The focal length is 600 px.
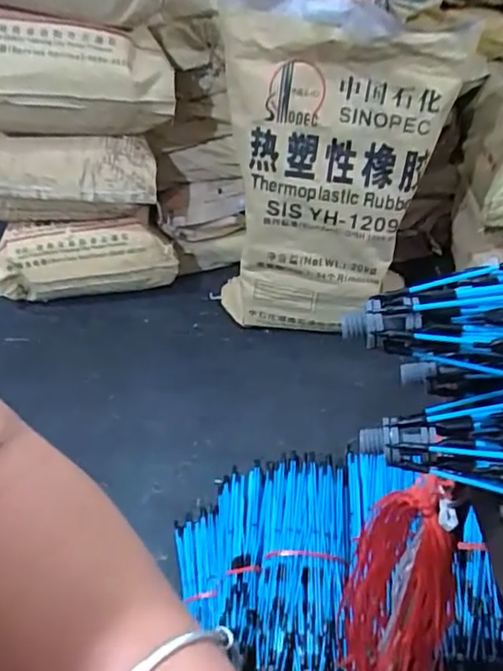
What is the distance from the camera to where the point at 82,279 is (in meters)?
1.729

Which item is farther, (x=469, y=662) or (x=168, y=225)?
(x=168, y=225)

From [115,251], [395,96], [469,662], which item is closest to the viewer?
[469,662]

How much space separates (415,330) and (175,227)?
161.7 centimetres

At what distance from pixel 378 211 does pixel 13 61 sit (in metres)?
0.933

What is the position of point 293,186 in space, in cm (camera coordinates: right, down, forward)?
(9.3, -32.6, 131.0)

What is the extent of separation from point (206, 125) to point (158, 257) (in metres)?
0.390

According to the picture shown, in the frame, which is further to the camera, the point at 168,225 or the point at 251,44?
the point at 168,225

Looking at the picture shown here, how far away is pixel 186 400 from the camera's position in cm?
154.4

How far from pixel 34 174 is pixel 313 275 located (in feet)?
2.682

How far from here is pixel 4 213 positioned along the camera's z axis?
1724 mm

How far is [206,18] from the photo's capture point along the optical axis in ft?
4.901

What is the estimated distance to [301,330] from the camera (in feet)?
5.322

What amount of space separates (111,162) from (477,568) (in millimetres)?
1292

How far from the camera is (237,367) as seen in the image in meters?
1.570

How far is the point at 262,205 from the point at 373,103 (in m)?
0.319

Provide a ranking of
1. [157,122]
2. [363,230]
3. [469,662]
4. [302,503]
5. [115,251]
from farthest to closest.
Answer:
[115,251] > [157,122] > [363,230] > [302,503] > [469,662]

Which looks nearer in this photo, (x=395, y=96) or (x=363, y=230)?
(x=395, y=96)

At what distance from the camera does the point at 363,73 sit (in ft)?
3.861

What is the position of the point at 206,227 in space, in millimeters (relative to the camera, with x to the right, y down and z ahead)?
(-134, -326, 1805)

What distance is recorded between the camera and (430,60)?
1.108 metres

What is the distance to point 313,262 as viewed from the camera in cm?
143.1

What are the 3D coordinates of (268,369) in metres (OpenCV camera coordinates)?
(0.044, 0.089, 1.552)
